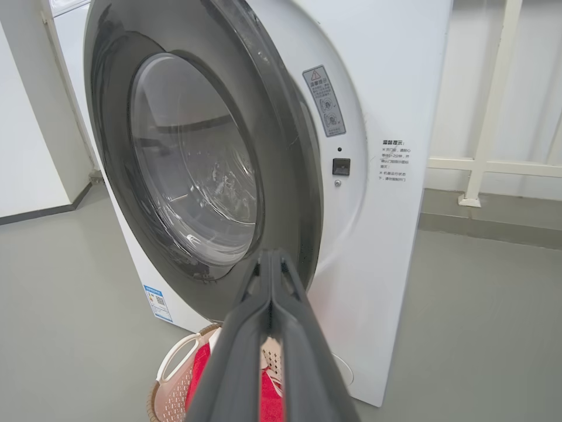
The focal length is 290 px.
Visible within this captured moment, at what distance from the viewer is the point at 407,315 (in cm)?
73.9

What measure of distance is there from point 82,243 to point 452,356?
4.382ft

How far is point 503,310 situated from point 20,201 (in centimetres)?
191.1

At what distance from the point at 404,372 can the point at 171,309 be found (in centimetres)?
54.6

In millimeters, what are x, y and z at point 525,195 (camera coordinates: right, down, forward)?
(967, -61, 1179)

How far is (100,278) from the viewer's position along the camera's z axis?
3.053 ft

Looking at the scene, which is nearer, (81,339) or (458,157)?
(81,339)

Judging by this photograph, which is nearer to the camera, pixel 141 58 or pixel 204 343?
pixel 141 58

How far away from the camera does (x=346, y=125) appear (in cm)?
35.5

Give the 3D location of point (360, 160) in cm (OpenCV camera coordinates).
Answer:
(9.6, -6.2, 36.2)

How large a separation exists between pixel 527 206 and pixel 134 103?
4.455 feet

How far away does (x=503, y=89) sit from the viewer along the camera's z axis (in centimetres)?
92.7

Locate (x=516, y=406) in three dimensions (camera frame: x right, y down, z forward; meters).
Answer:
(0.427, 0.355, 0.528)

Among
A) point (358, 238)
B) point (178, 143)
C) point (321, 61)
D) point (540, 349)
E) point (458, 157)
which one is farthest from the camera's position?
point (458, 157)

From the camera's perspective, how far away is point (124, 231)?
24.91 inches

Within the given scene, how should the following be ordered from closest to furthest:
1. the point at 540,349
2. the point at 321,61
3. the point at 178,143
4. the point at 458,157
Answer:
the point at 321,61 < the point at 178,143 < the point at 540,349 < the point at 458,157

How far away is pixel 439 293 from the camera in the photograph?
81.8cm

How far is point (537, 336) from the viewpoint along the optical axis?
66.9 cm

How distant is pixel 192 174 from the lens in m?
0.526

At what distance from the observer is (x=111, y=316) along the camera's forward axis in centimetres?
78.1

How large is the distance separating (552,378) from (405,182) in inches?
22.97

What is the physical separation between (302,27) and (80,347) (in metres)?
0.864

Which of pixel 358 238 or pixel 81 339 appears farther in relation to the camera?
pixel 81 339
